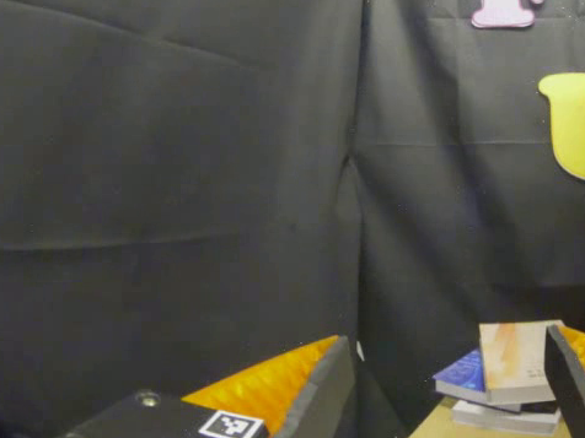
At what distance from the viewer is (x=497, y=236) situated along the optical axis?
3.004 feet

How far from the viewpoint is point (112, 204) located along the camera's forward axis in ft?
2.15

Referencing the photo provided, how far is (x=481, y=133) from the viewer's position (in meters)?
0.90

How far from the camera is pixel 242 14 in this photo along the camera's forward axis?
0.79 meters

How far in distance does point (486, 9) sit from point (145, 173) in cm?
101.9

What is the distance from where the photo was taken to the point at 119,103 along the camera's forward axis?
2.103 ft

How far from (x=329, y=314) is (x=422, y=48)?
0.88m

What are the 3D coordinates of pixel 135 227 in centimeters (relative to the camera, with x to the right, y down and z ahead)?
(-29.2, 3.1, 68.8)

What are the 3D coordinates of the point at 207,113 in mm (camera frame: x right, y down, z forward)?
(-183, -227, 764)

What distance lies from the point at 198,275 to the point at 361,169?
22.17 inches

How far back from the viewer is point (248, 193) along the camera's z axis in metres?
0.85

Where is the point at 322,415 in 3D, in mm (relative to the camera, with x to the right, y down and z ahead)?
(3, 77, 121)

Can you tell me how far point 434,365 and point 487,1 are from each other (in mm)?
1271

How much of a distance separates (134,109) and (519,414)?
2.945 ft

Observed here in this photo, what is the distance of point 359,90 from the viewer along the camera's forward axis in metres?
1.06

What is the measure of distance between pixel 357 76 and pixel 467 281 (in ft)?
2.42

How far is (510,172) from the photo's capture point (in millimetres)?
873

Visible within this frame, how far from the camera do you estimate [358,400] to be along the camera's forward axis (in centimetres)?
118.4
